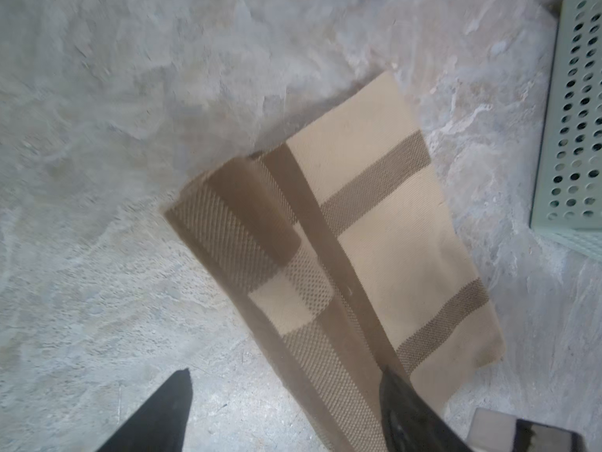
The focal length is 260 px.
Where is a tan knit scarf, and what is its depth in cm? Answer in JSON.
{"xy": [316, 227], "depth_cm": 21.7}
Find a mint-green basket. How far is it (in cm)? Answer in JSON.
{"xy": [583, 215], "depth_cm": 29.0}
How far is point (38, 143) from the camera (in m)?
0.155
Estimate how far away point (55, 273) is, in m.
0.157
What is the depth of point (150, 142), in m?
0.177
